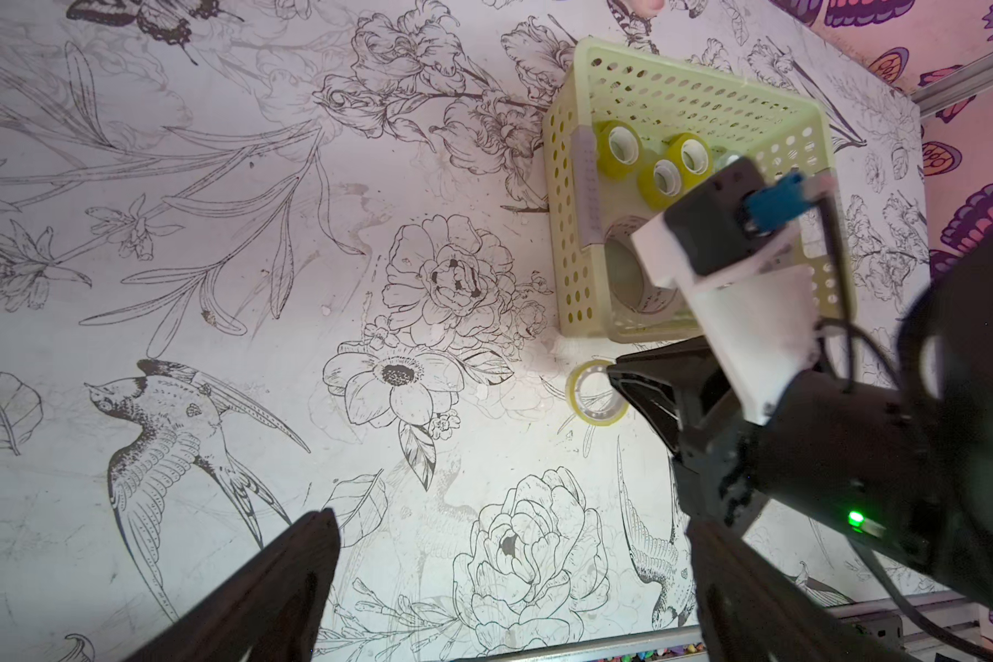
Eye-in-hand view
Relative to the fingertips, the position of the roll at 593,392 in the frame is higher.
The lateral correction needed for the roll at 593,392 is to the right.
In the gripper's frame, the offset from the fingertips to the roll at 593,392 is 0.07 m to the right, 0.11 m down and 0.21 m forward.
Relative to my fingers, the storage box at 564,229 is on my right.
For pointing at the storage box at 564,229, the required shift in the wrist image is up.
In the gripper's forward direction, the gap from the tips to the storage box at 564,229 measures 0.24 m.
